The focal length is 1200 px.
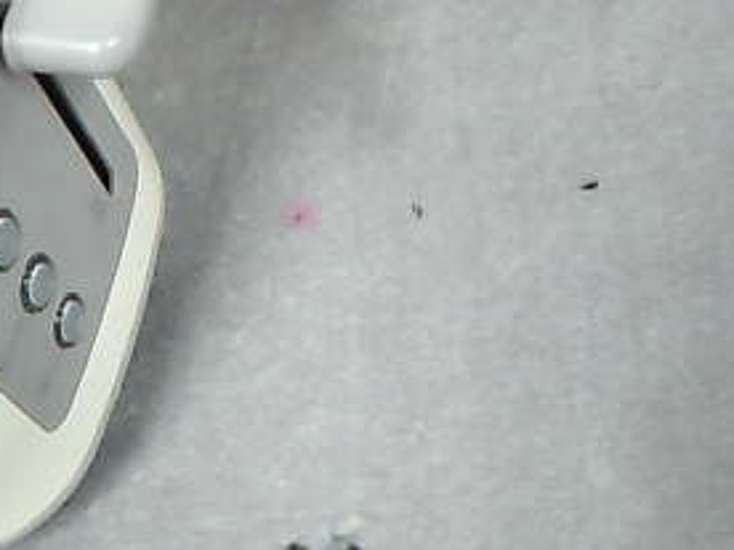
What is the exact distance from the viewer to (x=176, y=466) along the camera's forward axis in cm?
34.2

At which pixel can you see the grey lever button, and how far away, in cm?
(78, 14), 24.7 cm

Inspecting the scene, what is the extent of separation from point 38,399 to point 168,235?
10.1cm

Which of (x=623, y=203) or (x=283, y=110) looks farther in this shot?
(x=283, y=110)

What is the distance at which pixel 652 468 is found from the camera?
324mm

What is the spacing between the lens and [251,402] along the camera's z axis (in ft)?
1.140

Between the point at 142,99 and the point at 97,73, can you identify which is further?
the point at 142,99

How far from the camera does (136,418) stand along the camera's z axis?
35.0 cm

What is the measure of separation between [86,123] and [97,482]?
109mm

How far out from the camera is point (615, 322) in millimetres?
344

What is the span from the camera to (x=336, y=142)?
38.3 cm

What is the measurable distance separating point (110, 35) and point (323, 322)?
0.436 ft

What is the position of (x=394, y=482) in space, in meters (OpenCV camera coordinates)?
(0.008, 0.058, 0.332)

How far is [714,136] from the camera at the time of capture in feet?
1.199

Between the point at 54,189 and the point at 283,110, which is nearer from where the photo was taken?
the point at 54,189

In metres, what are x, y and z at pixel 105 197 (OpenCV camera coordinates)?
(-0.068, -0.020, 0.311)

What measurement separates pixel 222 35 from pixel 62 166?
0.139 m

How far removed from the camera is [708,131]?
36.7cm
